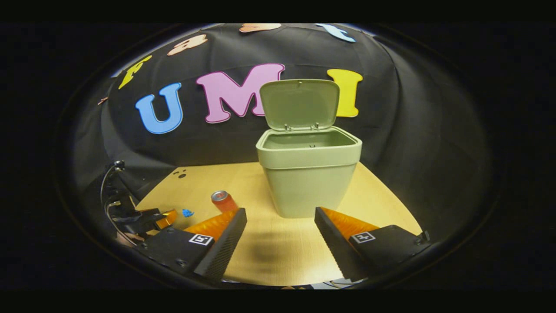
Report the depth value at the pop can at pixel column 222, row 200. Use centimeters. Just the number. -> 36.2
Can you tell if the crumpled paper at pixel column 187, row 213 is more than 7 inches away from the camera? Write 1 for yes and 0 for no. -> 1
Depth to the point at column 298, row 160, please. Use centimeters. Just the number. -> 24.9
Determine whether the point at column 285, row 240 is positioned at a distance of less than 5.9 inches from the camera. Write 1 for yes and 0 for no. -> 0
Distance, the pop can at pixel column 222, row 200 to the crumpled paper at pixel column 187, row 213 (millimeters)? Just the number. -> 239
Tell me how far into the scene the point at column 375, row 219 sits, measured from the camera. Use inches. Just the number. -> 12.7
